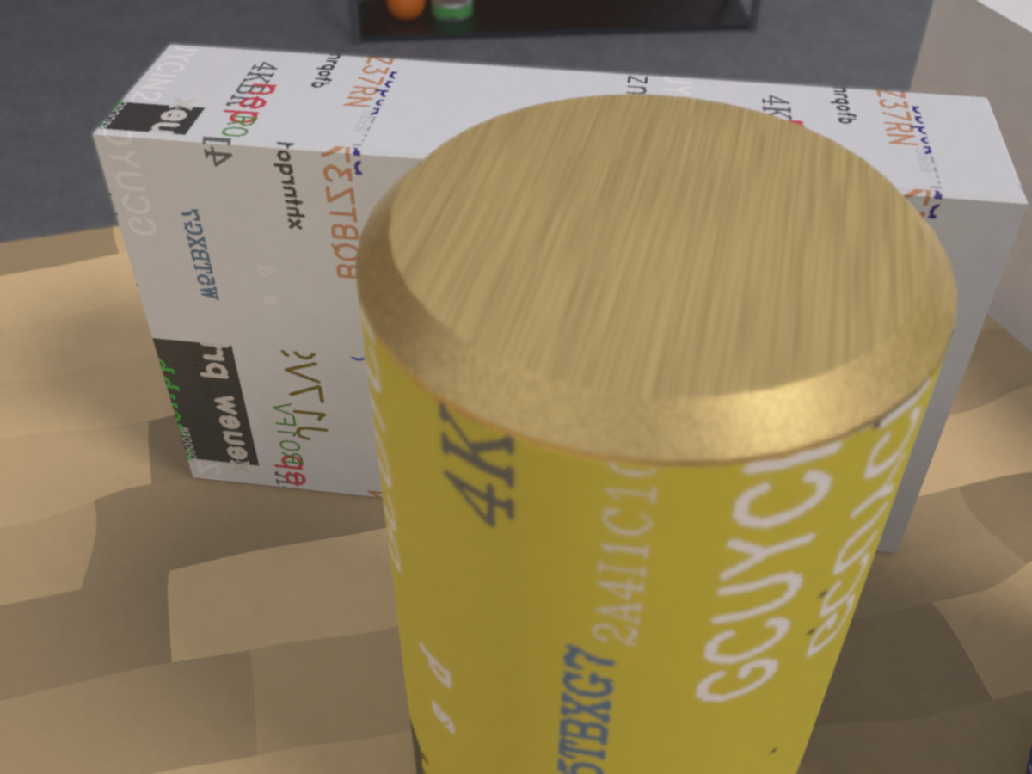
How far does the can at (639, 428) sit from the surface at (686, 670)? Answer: 3.6 cm
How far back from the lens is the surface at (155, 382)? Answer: 28.0 cm
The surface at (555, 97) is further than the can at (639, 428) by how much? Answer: 10.6 cm
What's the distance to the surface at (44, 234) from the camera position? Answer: 170.8 cm
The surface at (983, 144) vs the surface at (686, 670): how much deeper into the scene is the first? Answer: 7.1 cm
